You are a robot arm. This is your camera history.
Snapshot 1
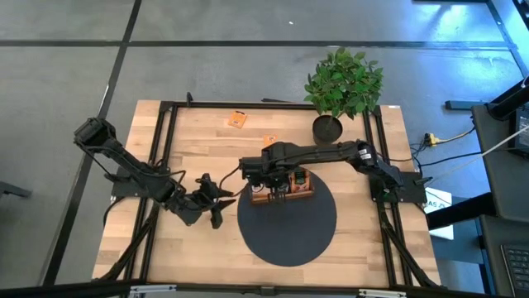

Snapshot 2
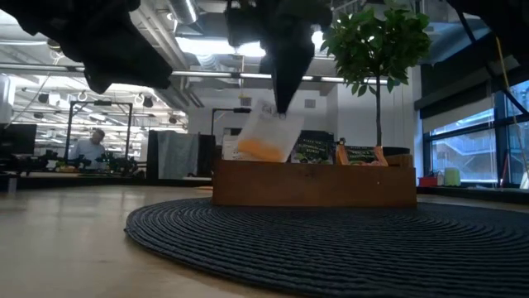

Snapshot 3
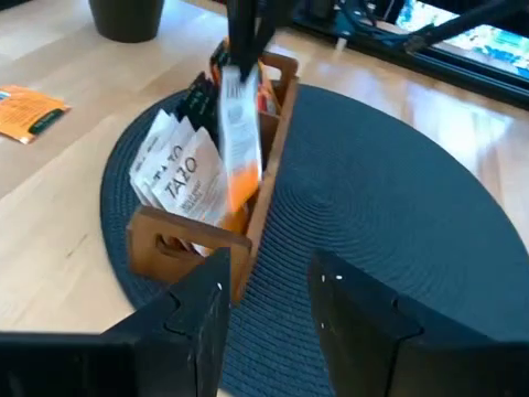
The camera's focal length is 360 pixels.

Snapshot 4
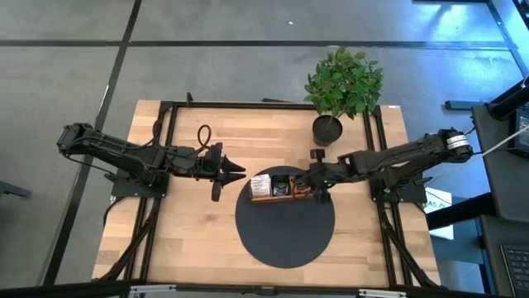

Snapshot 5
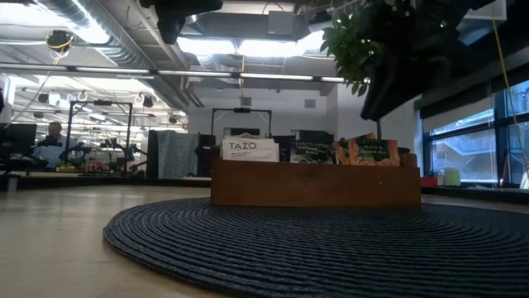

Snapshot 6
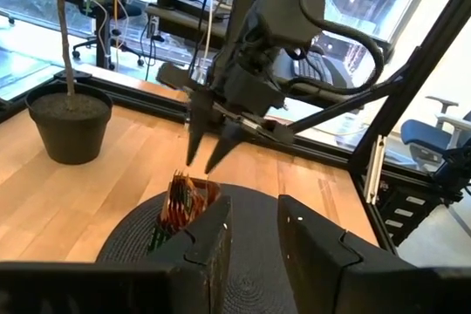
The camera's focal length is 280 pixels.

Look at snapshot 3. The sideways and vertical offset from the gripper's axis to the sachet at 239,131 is 0 centimeters to the left and 2 centimeters up.
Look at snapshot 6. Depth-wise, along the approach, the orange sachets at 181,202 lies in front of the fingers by 22 centimeters.
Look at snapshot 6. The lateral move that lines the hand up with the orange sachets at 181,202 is 7 centimeters to the left.
